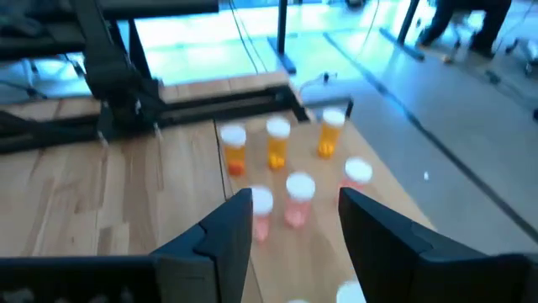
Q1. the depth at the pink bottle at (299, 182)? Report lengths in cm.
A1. The pink bottle at (299, 182) sits about 24.8 cm away.

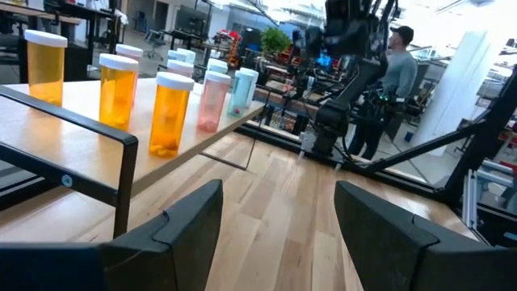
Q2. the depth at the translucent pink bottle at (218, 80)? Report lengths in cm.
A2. The translucent pink bottle at (218, 80) sits about 25.9 cm away.

